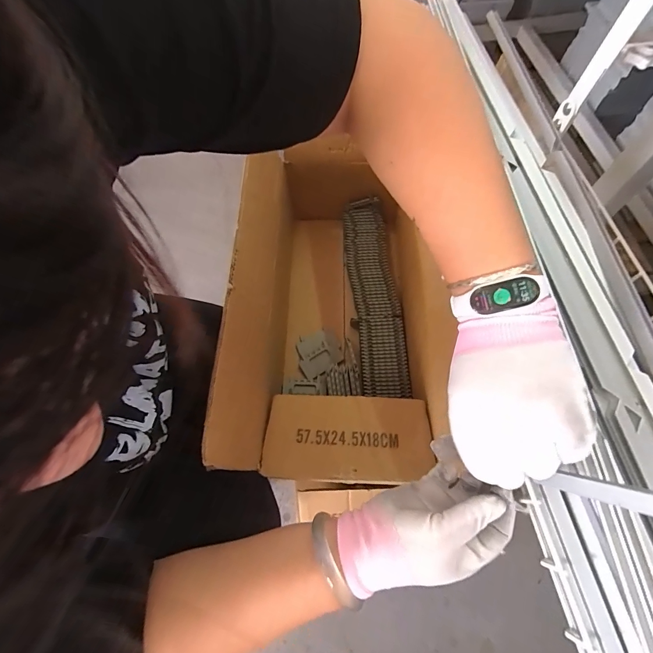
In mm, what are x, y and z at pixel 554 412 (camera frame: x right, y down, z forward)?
(137, 52, 211)

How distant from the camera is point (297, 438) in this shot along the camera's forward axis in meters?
0.501

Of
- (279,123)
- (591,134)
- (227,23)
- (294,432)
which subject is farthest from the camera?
(591,134)

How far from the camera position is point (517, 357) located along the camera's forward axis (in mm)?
233

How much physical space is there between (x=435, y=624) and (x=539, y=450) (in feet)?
2.276

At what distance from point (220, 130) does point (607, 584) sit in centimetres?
44.3

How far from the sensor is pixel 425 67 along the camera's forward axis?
0.212 m

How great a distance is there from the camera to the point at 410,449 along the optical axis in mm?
493

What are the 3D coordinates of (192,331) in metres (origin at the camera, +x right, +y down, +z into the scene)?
(-0.285, 0.011, 0.750)

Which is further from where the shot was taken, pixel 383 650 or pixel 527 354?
pixel 383 650

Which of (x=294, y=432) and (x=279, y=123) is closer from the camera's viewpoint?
(x=279, y=123)

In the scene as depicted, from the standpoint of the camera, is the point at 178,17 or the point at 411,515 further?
the point at 411,515

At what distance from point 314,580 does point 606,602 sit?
0.688 feet

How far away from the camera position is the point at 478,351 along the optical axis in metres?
0.251

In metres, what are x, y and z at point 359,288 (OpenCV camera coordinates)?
(0.069, -0.079, 0.729)

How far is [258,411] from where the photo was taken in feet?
1.685

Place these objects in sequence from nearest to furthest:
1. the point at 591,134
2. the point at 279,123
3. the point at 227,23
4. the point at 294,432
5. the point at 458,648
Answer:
1. the point at 227,23
2. the point at 279,123
3. the point at 294,432
4. the point at 458,648
5. the point at 591,134

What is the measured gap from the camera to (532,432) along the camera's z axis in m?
0.218

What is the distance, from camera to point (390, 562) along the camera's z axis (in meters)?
0.272

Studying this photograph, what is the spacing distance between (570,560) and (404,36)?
379 mm

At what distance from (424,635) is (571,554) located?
590 mm

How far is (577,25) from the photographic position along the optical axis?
3.976 ft
